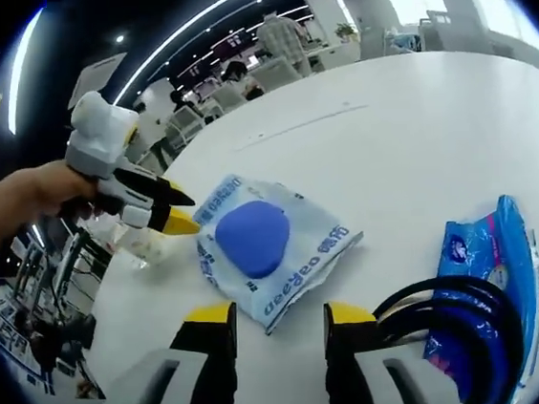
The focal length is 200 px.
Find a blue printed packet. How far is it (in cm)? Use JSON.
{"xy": [319, 238], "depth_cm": 16.1}
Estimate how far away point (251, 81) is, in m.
1.968
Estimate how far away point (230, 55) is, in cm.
228.7
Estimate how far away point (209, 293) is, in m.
0.194
